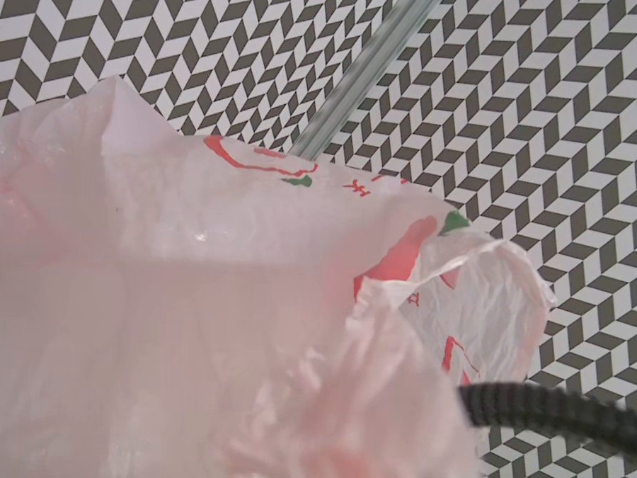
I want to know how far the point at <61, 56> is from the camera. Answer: 43.8 centimetres
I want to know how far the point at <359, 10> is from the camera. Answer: 66.0 centimetres
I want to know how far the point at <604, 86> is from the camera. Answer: 60.7 centimetres
